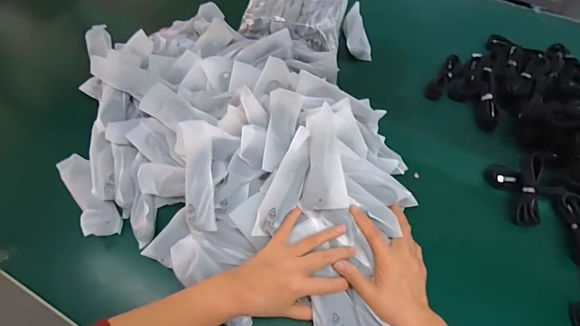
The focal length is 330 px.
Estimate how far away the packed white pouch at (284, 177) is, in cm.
43.0
